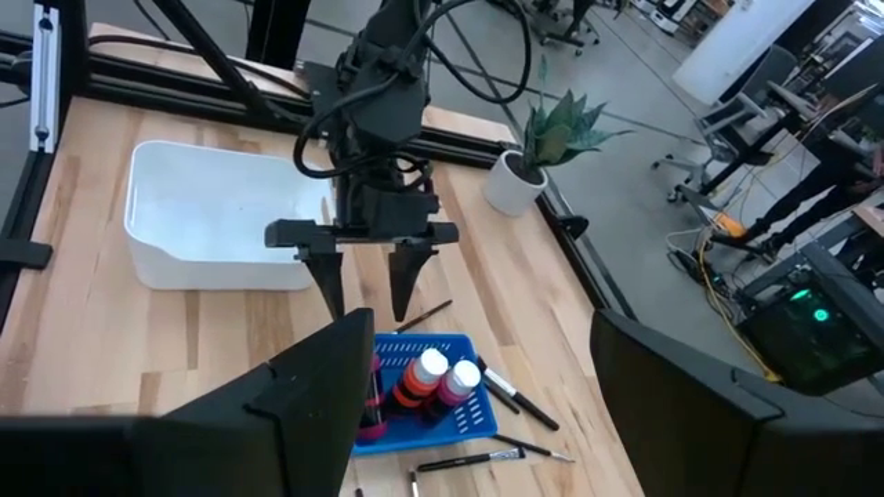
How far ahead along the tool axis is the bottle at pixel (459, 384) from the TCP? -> 251 mm
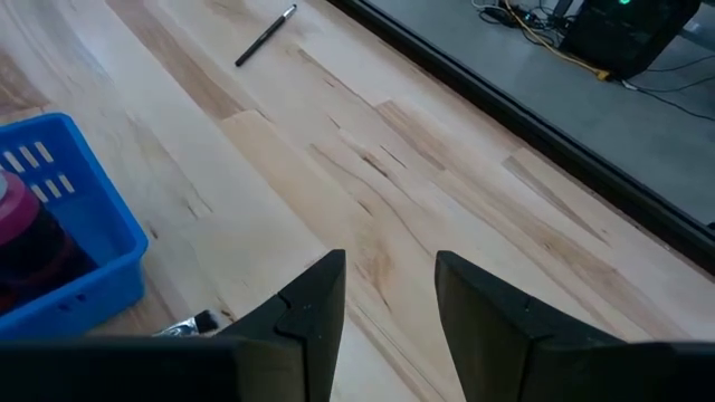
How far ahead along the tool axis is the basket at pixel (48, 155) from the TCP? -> 113 mm
